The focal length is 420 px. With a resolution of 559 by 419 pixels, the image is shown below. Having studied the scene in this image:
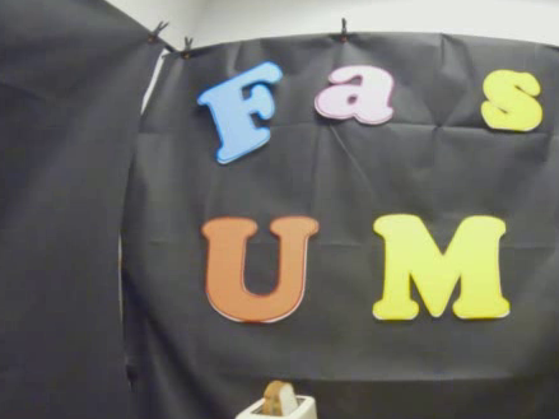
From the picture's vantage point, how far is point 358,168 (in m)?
1.106

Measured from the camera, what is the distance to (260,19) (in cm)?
146.2

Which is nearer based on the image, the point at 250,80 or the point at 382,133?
the point at 382,133

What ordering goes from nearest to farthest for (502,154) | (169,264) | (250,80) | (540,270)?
(540,270)
(502,154)
(169,264)
(250,80)

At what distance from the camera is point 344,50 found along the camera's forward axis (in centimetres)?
126.5

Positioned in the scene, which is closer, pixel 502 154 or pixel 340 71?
pixel 502 154

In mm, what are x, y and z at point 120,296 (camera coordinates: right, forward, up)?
(-489, 1158, -250)

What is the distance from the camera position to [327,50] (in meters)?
1.282

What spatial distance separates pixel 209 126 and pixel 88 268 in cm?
58.2

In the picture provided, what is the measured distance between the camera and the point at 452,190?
3.350ft

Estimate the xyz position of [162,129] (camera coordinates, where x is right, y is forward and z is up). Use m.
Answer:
(-0.400, 1.316, 0.306)

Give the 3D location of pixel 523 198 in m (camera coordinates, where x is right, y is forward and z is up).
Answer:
(0.628, 0.964, 0.056)

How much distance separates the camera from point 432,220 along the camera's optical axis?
3.304 ft

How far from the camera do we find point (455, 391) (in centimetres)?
83.5

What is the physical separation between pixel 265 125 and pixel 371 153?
33.7 centimetres

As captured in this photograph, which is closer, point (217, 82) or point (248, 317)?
point (248, 317)

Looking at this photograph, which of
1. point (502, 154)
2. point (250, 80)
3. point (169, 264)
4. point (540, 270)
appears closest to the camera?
point (540, 270)

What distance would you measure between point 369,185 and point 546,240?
49.5cm

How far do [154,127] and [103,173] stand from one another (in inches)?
10.08

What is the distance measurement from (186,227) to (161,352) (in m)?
0.397

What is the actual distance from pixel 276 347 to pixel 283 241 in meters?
0.307

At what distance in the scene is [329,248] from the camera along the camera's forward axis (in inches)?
41.42

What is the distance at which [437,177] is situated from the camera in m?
1.043
